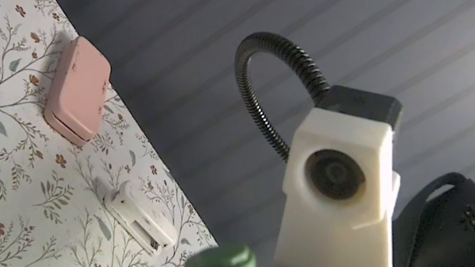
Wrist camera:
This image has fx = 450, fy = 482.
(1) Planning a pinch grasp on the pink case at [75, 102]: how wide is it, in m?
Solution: 0.073 m
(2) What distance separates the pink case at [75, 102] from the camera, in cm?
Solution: About 56.0 cm from the camera.
